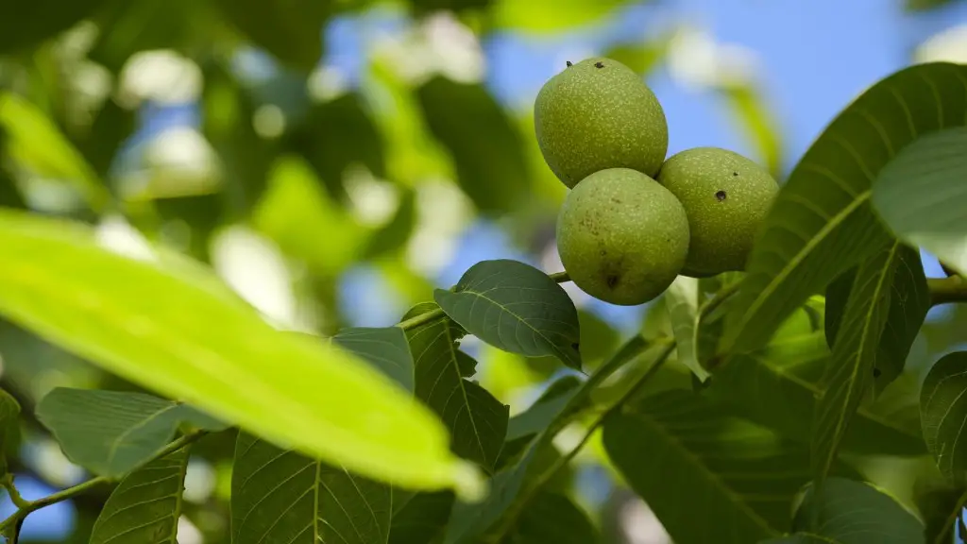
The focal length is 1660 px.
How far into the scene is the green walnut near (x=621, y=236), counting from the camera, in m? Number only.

0.535

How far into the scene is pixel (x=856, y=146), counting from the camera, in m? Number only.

0.485

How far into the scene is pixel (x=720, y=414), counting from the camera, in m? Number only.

0.673

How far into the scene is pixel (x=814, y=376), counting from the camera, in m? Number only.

0.647

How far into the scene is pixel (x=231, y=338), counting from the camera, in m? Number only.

0.353

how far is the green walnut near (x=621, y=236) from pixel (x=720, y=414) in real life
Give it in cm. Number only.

16.3

